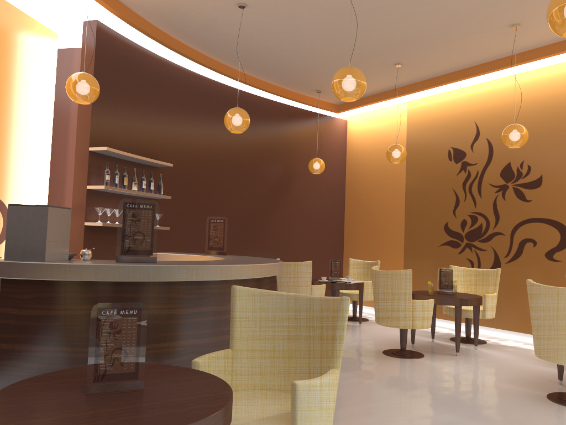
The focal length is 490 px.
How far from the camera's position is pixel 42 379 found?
6.53 ft

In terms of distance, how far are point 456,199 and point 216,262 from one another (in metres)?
5.48

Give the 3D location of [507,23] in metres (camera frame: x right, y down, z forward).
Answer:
(2.72, -2.28, 5.93)

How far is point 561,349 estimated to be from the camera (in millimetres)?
3999

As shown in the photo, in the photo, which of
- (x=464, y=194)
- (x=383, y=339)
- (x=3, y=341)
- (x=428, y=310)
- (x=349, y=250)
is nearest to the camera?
(x=3, y=341)

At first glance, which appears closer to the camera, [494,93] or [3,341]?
[3,341]

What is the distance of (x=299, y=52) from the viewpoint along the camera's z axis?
7.09 m

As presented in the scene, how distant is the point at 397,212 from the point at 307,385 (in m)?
7.11

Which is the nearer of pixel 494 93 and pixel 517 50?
pixel 517 50

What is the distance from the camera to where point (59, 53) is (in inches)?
265

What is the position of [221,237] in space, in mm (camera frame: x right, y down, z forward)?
(-659, 265, 5288)

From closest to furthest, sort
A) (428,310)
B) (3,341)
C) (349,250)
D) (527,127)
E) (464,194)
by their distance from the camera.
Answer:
(3,341) < (428,310) < (527,127) < (464,194) < (349,250)

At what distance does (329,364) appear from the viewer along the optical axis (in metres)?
2.40

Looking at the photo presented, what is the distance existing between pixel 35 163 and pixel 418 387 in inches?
195

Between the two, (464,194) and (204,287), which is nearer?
(204,287)

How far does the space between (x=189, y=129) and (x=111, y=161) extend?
5.36 feet

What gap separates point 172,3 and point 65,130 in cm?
230

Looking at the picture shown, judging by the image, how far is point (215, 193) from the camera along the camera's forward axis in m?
7.82

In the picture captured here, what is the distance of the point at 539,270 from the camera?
6825mm

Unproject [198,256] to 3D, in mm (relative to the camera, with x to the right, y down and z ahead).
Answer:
(-862, 450, 5016)

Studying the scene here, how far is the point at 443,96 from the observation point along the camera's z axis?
27.1 ft

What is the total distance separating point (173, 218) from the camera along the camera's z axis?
23.3ft

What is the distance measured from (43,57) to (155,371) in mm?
5189
